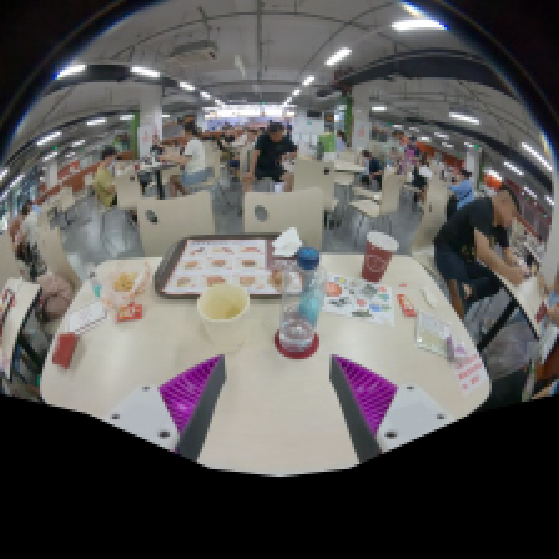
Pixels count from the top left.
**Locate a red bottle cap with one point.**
I can't spot any red bottle cap.

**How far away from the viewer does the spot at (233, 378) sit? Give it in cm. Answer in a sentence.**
Relative to the camera, the spot at (233, 378) sits at a depth of 35.2 centimeters.

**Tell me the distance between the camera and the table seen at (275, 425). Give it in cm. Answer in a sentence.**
The distance from the camera to the table seen at (275, 425) is 28.9 centimeters.

